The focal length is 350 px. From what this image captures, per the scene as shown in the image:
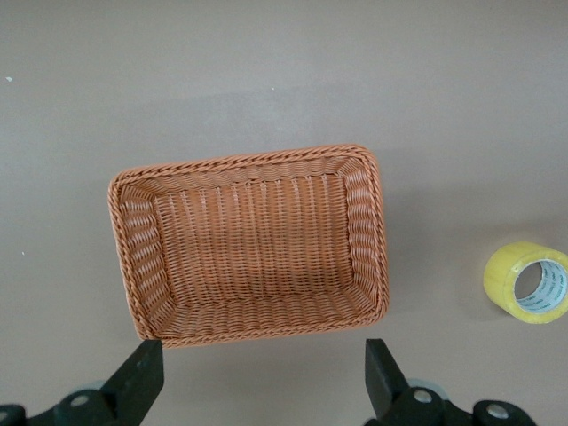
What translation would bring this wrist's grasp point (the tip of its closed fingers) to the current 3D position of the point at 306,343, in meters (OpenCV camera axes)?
(0.041, 0.133, 0.364)

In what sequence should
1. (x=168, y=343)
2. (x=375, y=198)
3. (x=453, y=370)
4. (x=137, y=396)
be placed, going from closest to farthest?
(x=137, y=396) → (x=375, y=198) → (x=168, y=343) → (x=453, y=370)

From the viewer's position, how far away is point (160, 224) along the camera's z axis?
489 mm

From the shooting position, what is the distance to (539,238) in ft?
1.682

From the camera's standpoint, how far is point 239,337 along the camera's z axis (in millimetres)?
459

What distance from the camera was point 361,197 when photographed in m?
0.456

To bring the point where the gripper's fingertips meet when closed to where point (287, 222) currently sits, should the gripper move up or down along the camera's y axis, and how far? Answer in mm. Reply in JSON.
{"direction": "up", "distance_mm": 54}

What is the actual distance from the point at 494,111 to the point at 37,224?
2.204ft

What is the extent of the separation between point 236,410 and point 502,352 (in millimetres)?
432

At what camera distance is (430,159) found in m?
0.489

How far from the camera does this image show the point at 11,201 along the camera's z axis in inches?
19.12

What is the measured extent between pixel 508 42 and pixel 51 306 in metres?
0.756

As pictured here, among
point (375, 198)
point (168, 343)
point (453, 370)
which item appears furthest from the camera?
point (453, 370)

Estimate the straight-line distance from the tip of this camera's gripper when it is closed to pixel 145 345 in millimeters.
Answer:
54

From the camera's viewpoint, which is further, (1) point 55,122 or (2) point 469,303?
(2) point 469,303

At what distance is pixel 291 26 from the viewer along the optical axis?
45.8 centimetres

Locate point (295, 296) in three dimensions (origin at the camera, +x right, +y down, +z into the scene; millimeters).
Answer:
(12, 118, 506)

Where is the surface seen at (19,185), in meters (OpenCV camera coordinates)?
(-0.379, -0.045, 0.483)

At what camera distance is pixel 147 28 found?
0.455 metres

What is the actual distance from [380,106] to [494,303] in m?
0.346

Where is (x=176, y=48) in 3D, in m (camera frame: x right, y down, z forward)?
(-0.149, -0.227, 0.459)

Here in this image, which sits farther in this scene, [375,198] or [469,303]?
[469,303]

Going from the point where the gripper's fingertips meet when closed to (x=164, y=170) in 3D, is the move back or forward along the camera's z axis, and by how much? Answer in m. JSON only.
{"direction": "forward", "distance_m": 0.261}

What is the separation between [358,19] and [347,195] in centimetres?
23.6

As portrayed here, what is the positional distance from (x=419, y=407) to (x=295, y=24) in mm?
477

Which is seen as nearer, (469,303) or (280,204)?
(280,204)

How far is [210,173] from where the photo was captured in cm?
43.6
